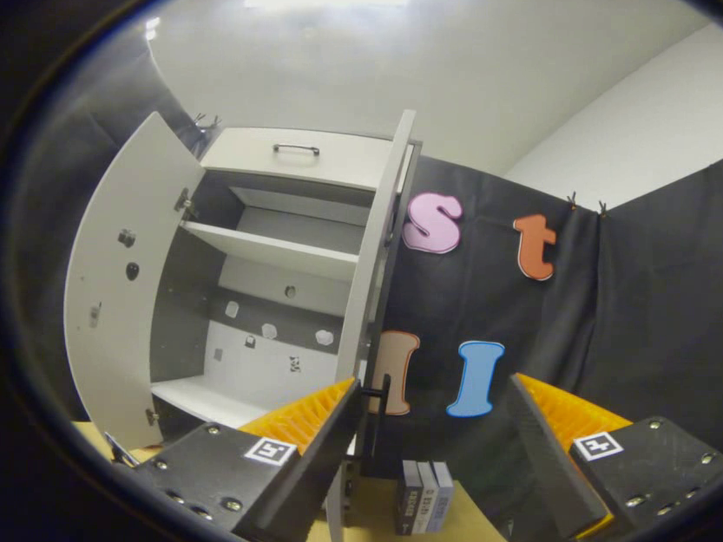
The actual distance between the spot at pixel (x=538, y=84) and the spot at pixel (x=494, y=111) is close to 44.5 cm.
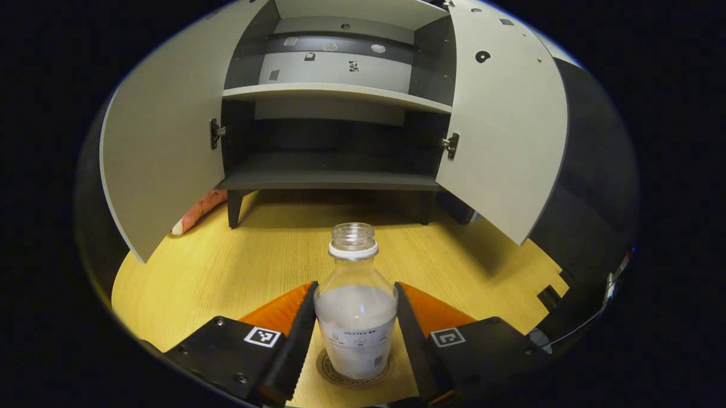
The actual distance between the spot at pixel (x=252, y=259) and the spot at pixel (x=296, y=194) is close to 25.7 cm.
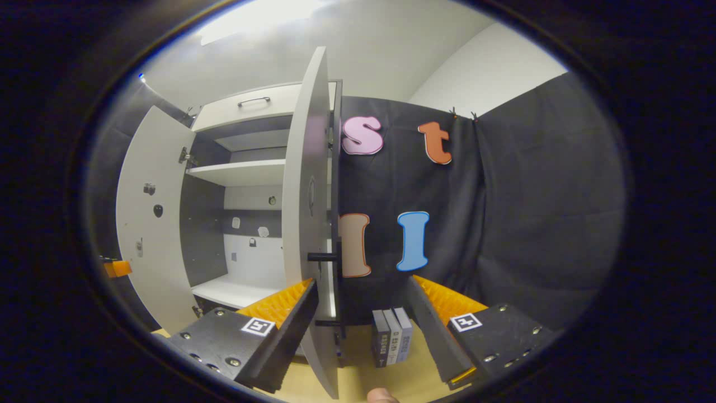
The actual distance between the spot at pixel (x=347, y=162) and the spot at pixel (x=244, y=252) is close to 63.3 cm.
